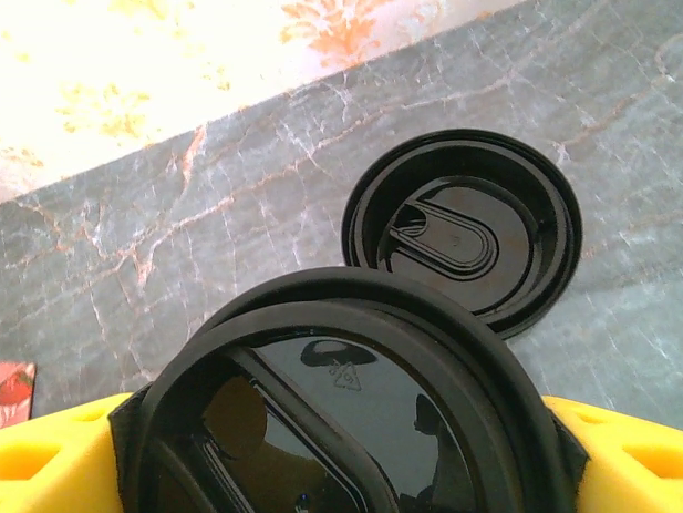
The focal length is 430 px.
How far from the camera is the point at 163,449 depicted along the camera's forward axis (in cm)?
8.0

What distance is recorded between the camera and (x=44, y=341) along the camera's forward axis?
26.6 cm

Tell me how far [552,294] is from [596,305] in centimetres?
3.2

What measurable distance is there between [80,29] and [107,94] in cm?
4.3

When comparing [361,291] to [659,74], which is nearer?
[361,291]

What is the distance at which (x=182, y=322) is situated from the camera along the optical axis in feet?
0.776

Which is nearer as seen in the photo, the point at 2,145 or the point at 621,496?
the point at 621,496

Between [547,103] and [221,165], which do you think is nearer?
[547,103]

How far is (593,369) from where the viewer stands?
16.8cm

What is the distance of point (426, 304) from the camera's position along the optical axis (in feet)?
0.257

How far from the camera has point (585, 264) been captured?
179 mm

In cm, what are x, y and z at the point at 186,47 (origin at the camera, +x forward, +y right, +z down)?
(21.6, -7.8, -10.5)

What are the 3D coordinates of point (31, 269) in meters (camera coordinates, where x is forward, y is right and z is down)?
(0.286, -0.207, 0.009)

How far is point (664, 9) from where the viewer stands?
19.5cm

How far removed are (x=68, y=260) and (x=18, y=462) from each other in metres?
0.241

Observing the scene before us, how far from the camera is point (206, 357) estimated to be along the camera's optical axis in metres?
0.078

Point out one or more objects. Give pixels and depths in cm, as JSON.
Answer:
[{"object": "black lid", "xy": [349, 412], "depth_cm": 7.5}]

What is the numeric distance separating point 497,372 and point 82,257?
0.908 ft
